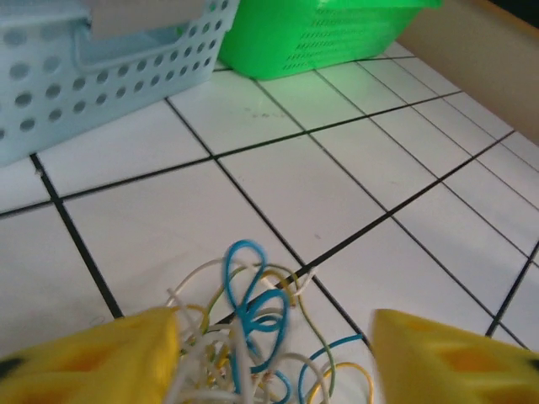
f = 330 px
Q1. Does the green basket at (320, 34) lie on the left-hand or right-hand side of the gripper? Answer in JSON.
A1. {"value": "right"}

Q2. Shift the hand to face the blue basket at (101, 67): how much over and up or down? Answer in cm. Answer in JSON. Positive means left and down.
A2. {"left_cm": 9.2, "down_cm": -5.9}

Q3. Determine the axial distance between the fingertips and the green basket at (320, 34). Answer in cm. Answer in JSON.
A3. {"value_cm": 27.7}

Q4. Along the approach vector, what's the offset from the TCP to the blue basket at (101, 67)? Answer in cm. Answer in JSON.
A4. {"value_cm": 12.3}

